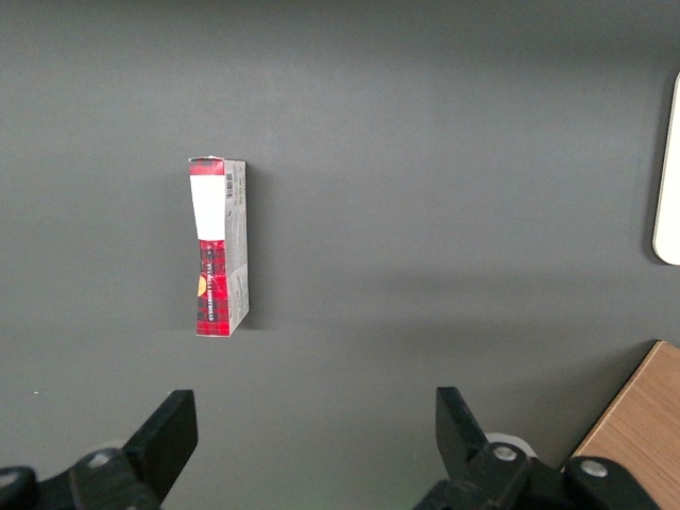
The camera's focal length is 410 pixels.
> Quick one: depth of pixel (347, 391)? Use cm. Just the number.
59.6
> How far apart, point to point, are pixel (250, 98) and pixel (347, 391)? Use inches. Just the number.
16.5
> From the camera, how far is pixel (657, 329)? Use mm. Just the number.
580
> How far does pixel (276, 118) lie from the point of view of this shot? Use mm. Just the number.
519
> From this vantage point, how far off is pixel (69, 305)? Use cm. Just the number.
56.6
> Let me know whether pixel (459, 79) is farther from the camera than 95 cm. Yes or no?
no
